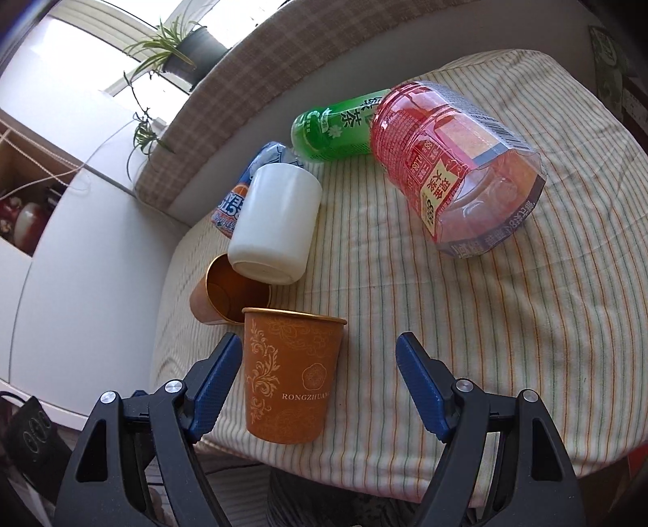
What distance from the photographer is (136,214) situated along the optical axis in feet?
1.85

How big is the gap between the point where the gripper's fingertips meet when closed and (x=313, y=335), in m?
0.01

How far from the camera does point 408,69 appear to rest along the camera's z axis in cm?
29.7

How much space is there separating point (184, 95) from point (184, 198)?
0.73 m

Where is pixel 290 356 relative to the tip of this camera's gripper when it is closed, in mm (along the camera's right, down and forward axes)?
(-17, 12, 4)

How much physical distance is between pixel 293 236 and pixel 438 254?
11.2 cm

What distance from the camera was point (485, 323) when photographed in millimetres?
120

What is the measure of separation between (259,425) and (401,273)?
5.44 inches

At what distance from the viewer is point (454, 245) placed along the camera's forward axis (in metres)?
0.12

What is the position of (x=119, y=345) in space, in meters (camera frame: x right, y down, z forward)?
(-0.485, 0.184, 0.441)

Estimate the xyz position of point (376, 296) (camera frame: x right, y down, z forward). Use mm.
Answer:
(41, 19, 176)

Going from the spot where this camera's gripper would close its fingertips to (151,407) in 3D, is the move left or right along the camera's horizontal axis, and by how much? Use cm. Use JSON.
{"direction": "left", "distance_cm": 5.4}

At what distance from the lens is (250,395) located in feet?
0.45

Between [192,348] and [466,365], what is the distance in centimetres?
34.9

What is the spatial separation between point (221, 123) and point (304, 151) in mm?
289

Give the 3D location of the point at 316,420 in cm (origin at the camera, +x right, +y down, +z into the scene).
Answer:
(-0.2, 9.5, 13.8)

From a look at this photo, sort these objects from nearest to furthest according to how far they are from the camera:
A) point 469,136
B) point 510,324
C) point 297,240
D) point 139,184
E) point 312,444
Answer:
point 469,136
point 510,324
point 312,444
point 297,240
point 139,184

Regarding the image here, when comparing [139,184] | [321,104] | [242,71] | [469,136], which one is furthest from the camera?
[139,184]

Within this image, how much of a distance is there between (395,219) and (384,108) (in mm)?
89

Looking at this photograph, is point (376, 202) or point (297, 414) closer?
point (297, 414)

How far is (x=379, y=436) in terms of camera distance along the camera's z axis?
131mm

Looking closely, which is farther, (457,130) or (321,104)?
(321,104)

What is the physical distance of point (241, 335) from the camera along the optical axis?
0.850 ft

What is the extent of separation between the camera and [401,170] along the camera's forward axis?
0.12 metres

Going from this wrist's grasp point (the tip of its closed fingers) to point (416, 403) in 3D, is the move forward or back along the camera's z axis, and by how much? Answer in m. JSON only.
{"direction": "back", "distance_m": 0.048}

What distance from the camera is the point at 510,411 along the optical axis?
0.06 m

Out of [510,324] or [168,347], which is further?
[168,347]
